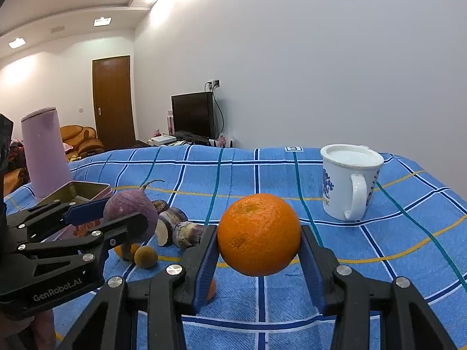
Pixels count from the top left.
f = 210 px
<question>If this photo were placed immediately to the right of another photo, would the white mug be closer to the join than to this photo's outer edge?
A) yes B) no</question>
<answer>B</answer>
<question>A vertical partition drawn in the image halfway between the white mug and the large orange at <259, 228> splits the picture in two. Which part holds the large orange at <259, 228>: right or left?
A) left B) right</question>
<answer>A</answer>
<question>At a constant speed, which of the large orange at <259, 228> or the white mug would the camera reach sooner if heading straight for it?
A) the large orange B) the white mug</question>
<answer>A</answer>
<question>Cutting a taut straight cable from the camera to each object, which object, the large orange at <259, 228> or the white mug, gets the longer cable?
A) the white mug B) the large orange</question>
<answer>A</answer>
<question>Suppose the white mug exactly fills one box and the large orange at <259, 228> exactly fills another. Which box holds the white mug, the smaller box or the bigger box?
A) the bigger box B) the smaller box</question>
<answer>A</answer>
